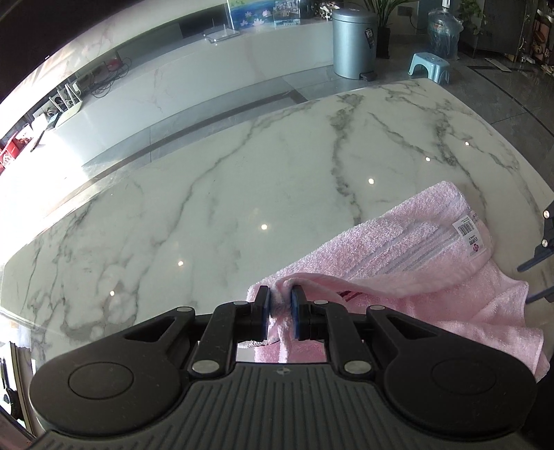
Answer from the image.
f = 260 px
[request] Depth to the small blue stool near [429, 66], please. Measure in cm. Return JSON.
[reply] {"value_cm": 110.7}
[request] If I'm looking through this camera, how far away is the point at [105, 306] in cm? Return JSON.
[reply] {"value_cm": 28.0}
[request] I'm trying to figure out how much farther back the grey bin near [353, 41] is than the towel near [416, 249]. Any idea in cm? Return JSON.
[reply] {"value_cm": 82.3}
